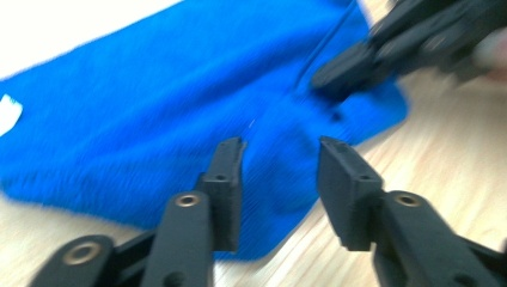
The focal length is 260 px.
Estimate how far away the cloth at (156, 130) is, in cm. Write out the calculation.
Actual size ≈ 23.1 cm
Edges: (11, 130), (384, 130)
Size in pixels = 384 - 11 = 373 px
Distance = focal length · actual size / size in pixels = 260 · 23.1 / 373 = 16.1 cm
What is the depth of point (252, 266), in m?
0.120
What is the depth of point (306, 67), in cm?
19.2
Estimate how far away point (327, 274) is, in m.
0.119
